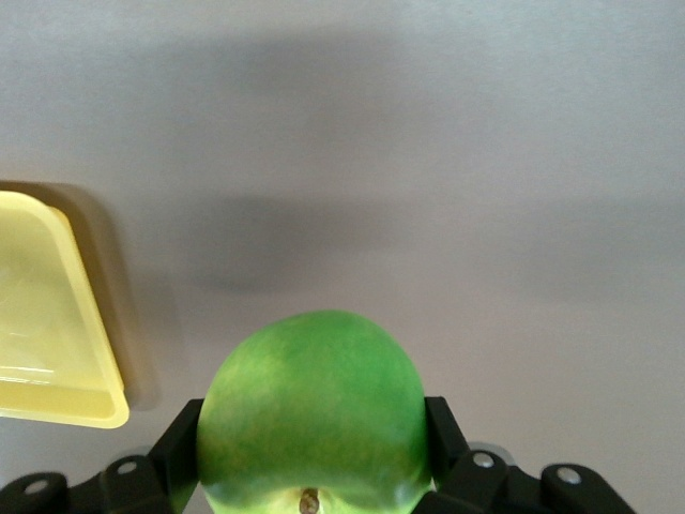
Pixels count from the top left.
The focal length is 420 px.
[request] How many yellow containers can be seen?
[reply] Just one.
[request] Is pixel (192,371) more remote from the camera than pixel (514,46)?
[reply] Yes
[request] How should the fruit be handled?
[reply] Grip it gently but firmly around its sides so it doesn't bruise or slip.
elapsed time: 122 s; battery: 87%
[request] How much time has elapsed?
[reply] 122 seconds.
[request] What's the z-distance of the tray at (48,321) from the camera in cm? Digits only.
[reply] 41.2
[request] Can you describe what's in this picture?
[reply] A green apple sits between two black gripper fingers above a plain grey surface, with part of a yellow plastic container at the left edge.
